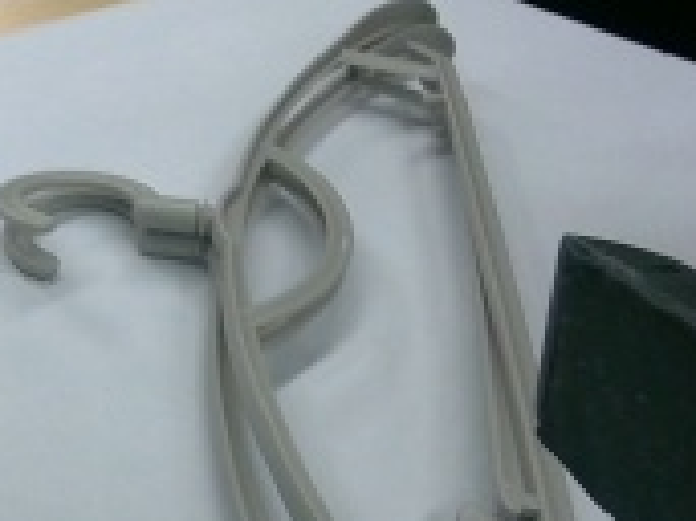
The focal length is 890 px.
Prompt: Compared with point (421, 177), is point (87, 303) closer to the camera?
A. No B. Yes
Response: B

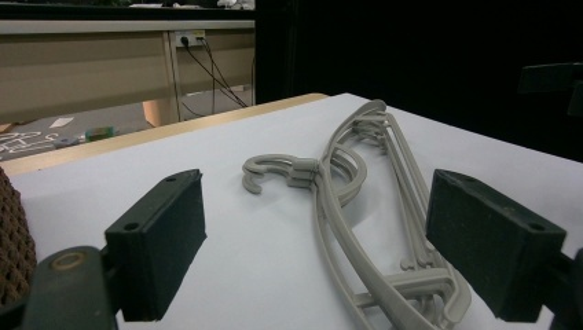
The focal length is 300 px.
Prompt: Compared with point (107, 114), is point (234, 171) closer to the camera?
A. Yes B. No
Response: A

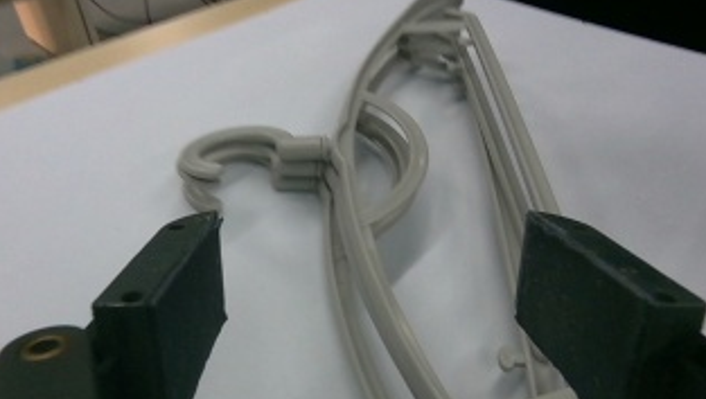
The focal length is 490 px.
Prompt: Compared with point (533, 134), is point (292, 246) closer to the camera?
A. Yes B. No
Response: A

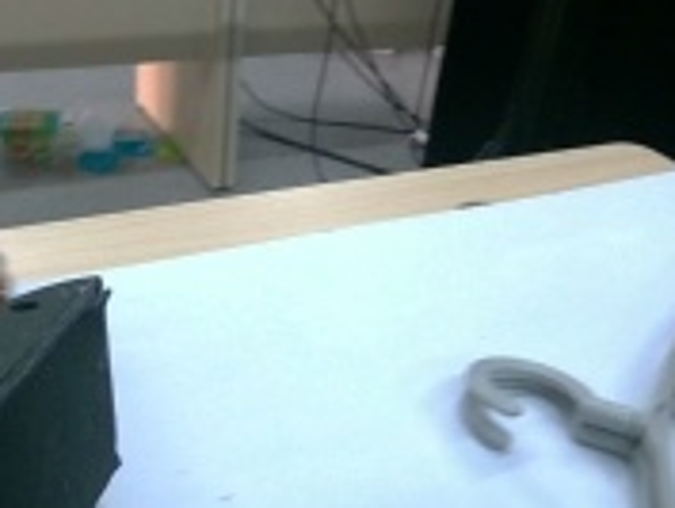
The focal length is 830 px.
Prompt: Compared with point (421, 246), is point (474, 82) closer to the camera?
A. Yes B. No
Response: B

